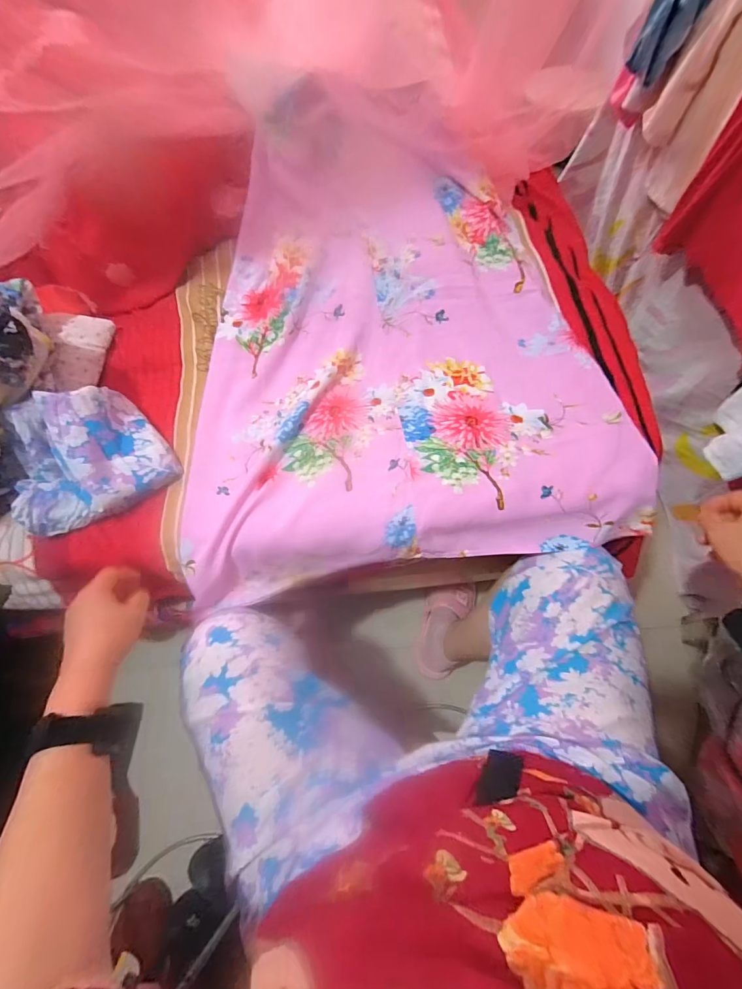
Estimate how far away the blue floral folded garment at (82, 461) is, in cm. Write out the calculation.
Opposite edges: (11, 465), (180, 465)
True size ≈ 20.7 cm
Apparent size = 180 - 11 = 169 px
Focal length ≈ 410 px
Distance from the camera = focal length * true size / apparent size = 410 * 20.7 / 169 = 50.2 cm
